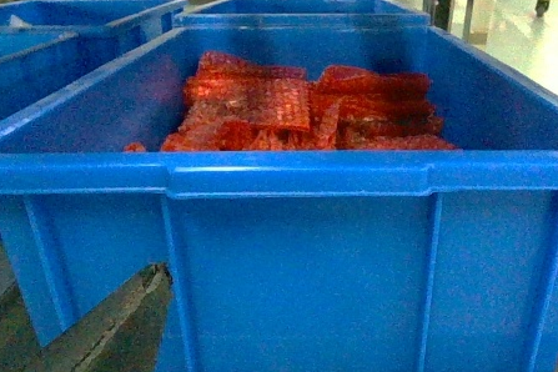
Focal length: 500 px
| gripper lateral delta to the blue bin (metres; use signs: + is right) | -0.025 |
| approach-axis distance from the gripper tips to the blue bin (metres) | 0.117 |
